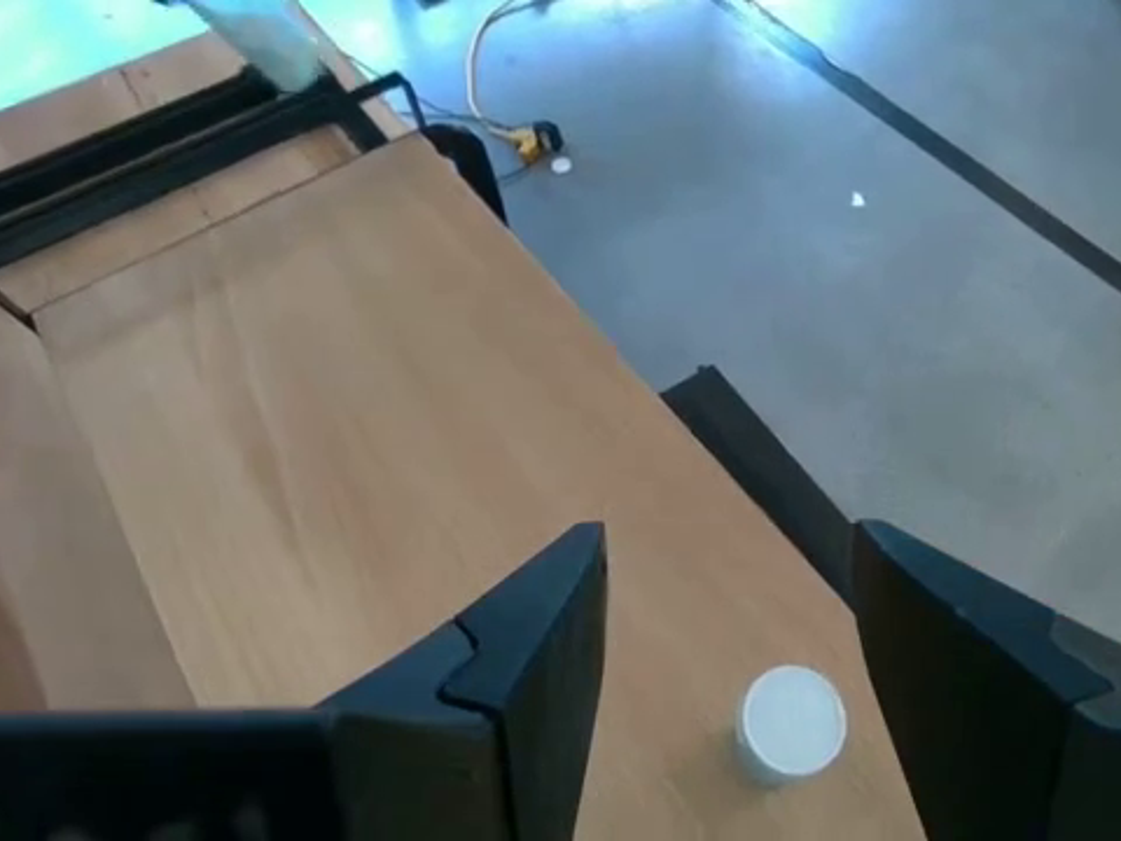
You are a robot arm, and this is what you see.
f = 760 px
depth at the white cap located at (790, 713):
19.1cm
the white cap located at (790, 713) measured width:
2.7cm
